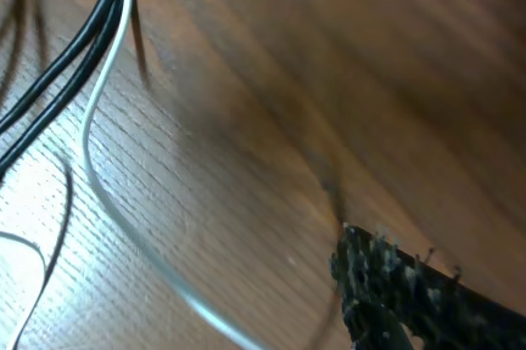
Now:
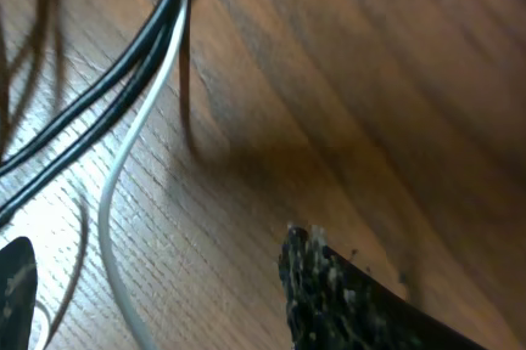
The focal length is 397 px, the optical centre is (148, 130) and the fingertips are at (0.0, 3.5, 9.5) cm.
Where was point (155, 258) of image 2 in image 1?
[126, 195]
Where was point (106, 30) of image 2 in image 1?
[70, 7]
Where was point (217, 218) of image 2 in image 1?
[174, 154]
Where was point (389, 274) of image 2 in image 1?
[313, 183]
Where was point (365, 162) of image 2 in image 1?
[288, 96]
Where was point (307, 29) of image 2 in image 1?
out of view
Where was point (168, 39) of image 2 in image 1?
[120, 9]
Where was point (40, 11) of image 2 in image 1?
out of view
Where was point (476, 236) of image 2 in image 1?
[375, 144]
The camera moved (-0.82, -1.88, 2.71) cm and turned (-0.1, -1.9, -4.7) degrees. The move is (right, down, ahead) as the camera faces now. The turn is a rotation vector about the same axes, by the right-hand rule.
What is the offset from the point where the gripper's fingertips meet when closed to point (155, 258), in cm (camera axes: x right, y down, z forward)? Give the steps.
In image 1: (126, 195)
Lens distortion: small
With the camera's turn undone = (126, 195) rotated by (0.1, 1.9, 4.7) degrees = (134, 193)
Shift in y = 193 − 258 = -65 px
Pixels from centre = 193 − 130 = 63 px
Depth = (focal length × move down − pixels from centre × move ahead) / shift = (397 × (-1.88) − 63 × 2.71) / (-65) = (-746.36 − 170.73) / (-65) = -917.09 / (-65) = 14.1 cm
Right of the camera = (x − centre x) × depth / focal length = (155 − 148) × 14.1 / 397 = 0.2 cm
Down from the camera = (y − centre y) × depth / focal length = (258 − 130) × 14.1 / 397 = 4.5 cm
Offset = (right, down, depth) − fingertips = (0.2, 4.5, 14.1) − (0.0, 3.5, 9.5) = (0.2, 1.0, 4.6) cm
Between the fingers? no
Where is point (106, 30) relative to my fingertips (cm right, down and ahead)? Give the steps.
In image 1: (70, 7)
Lens distortion: small
With the camera's turn undone = (70, 7) rotated by (0.1, 1.9, 4.7) degrees = (94, 2)
Shift in y = 2 − 30 = -28 px
Pixels from centre = 2 − 130 = -128 px
Depth = (focal length × move down − pixels from centre × move ahead) / shift = (397 × (-1.88) − (-128) × 2.71) / (-28) = (-746.36 − (-346.88)) / (-28) = -399.48 / (-28) = 14.3 cm
Right of the camera = (x − centre x) × depth / focal length = (106 − 148) × 14.3 / 397 = -1.5 cm
Down from the camera = (y − centre y) × depth / focal length = (30 − 130) × 14.3 / 397 = -3.6 cm
Offset = (right, down, depth) − fingertips = (-1.5, -3.6, 14.3) − (0.0, 3.5, 9.5) = (-1.5, -7.1, 4.8) cm
Between the fingers? no
